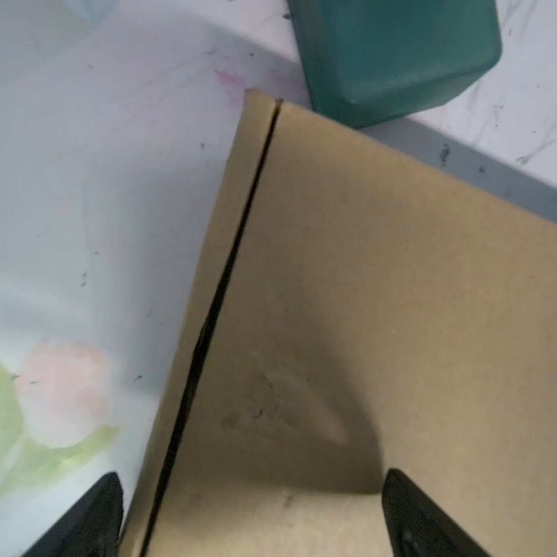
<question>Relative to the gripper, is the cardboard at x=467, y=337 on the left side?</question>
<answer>No.</answer>
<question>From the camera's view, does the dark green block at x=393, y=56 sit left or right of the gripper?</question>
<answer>Right.</answer>
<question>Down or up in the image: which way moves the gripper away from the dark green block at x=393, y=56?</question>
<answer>Down.</answer>
